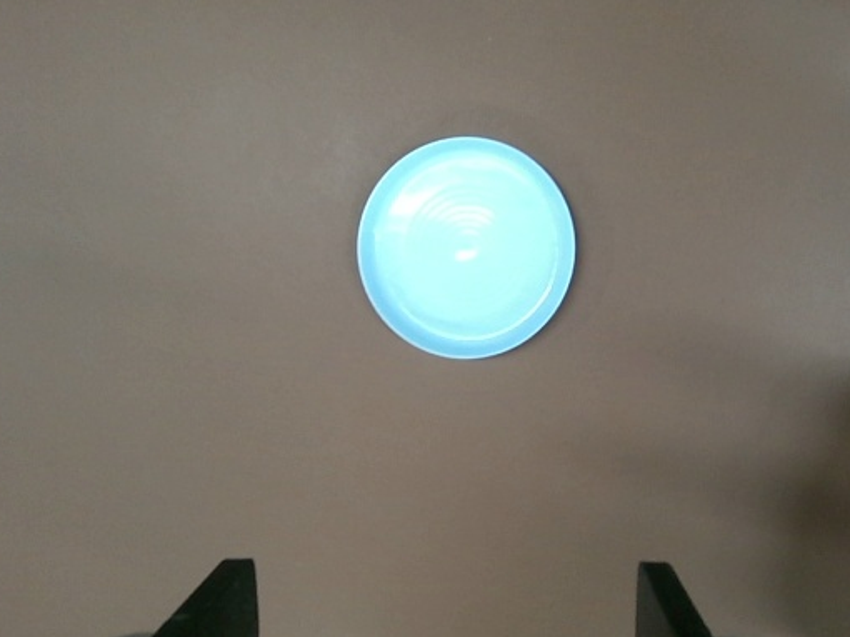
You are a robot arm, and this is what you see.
> Compute the distance between the fingertips and the blue plate at (x=465, y=247).
42.2 centimetres
